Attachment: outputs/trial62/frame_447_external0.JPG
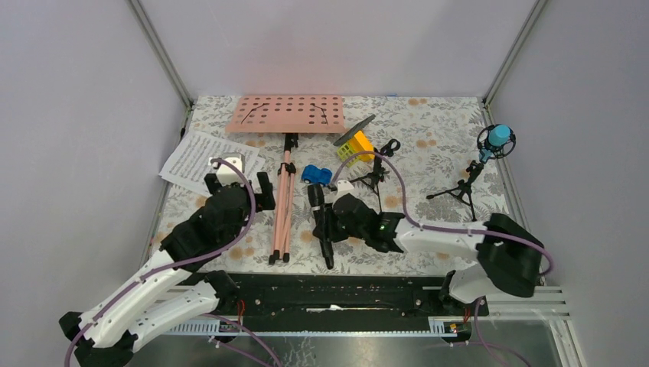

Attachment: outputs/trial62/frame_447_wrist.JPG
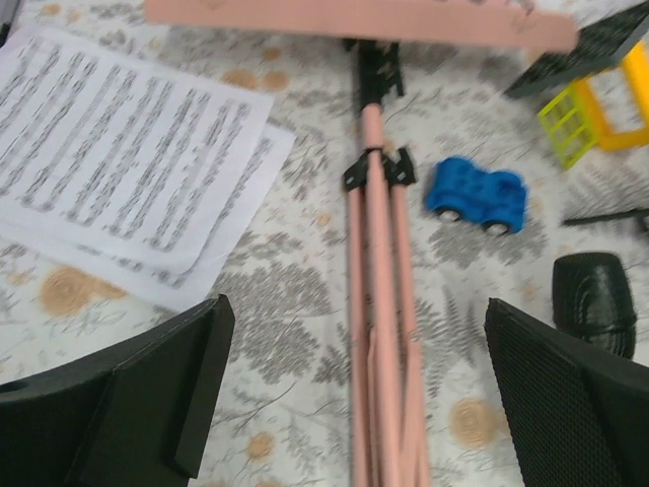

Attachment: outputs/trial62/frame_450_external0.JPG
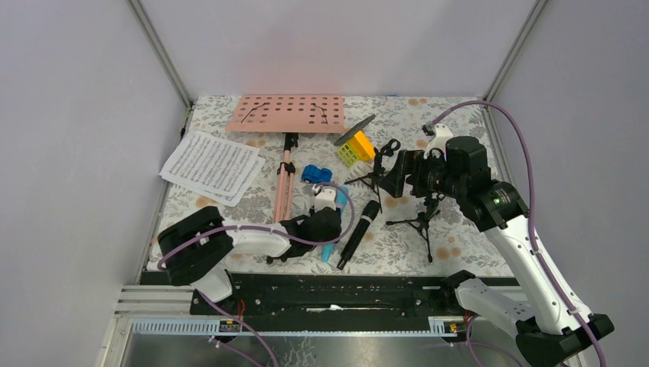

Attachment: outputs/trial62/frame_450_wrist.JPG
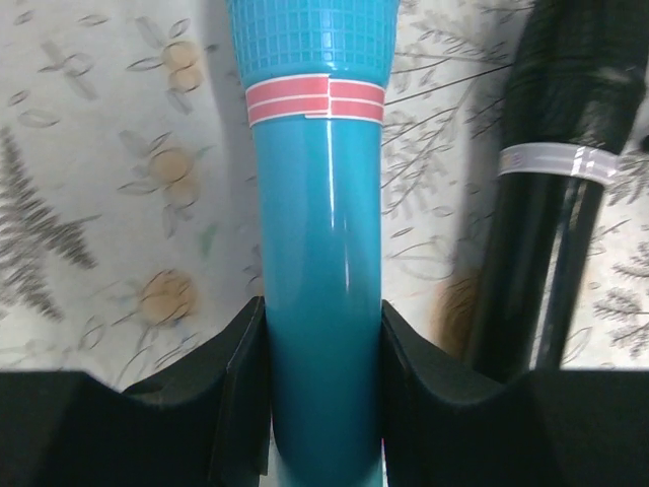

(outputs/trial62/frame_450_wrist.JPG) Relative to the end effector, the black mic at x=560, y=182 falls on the right.
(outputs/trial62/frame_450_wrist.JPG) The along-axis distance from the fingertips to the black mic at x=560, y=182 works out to 25 mm.
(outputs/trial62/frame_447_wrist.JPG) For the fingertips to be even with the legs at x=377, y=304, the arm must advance 111 mm.
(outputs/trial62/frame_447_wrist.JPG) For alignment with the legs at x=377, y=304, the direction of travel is right.
